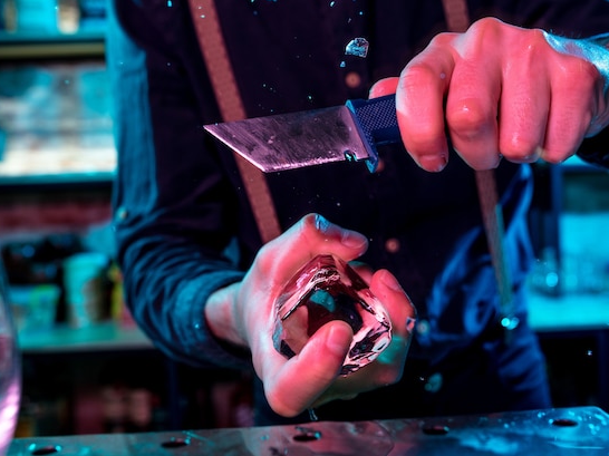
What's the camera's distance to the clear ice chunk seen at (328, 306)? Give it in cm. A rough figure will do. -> 64 cm
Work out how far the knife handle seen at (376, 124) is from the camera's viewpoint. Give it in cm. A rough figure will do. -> 63 cm
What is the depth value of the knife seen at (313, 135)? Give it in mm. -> 628 mm
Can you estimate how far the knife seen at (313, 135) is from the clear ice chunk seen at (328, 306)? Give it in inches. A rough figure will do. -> 4 in
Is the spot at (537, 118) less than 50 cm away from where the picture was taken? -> no
